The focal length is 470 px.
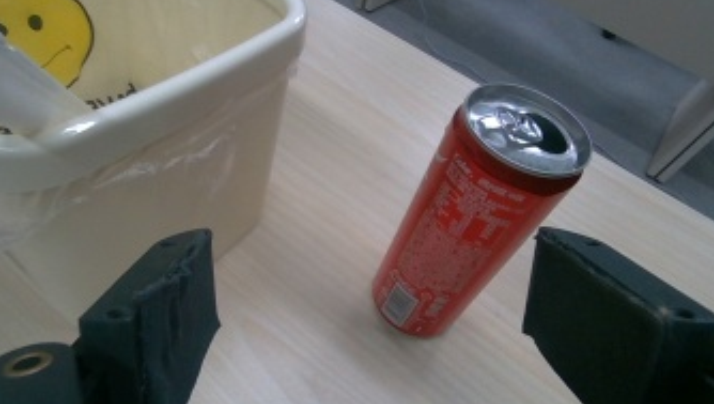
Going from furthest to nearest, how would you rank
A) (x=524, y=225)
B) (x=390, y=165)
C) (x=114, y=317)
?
(x=390, y=165) > (x=524, y=225) > (x=114, y=317)

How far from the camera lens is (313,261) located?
30.1 centimetres

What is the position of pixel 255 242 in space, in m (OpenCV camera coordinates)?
(-0.067, 0.027, 0.300)

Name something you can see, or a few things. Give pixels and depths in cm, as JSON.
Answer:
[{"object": "red can", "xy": [482, 210], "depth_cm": 19.3}]

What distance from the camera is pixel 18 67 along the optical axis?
109 millimetres

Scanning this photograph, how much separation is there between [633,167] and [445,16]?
0.926 metres

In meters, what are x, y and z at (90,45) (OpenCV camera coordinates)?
(-0.168, -0.099, 0.287)

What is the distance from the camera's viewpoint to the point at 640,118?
5.863ft

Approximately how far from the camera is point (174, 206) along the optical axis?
0.204 meters

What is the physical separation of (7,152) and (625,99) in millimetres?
2091

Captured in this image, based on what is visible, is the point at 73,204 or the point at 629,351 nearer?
the point at 629,351

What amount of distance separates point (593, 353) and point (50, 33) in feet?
1.010

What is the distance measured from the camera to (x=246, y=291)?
0.276m

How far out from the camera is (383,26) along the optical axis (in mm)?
1790

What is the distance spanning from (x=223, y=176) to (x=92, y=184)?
0.072 m

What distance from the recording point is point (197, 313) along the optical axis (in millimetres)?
85

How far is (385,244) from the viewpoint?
32.4 cm

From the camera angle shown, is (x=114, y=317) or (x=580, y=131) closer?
(x=114, y=317)
